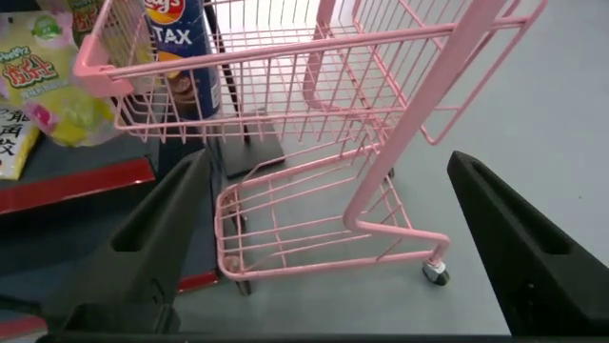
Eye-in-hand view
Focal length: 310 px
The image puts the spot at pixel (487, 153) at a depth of 1188 mm.
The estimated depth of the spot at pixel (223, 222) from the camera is 952 mm.
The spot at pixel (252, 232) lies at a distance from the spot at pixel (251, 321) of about 251 mm.
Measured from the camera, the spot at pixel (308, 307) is 904 mm away.
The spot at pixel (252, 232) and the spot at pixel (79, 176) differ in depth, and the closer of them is the spot at pixel (79, 176).
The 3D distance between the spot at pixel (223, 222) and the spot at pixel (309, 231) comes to 270 mm.
